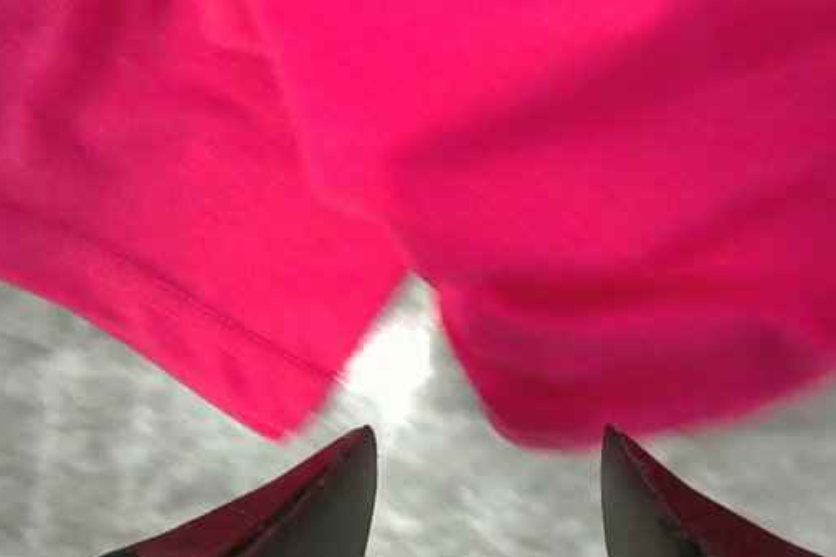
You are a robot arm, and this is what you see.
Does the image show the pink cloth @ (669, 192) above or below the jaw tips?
above

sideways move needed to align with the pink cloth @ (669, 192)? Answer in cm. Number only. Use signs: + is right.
4.2

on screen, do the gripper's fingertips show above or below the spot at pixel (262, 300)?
below

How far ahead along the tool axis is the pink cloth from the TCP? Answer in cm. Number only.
4.7

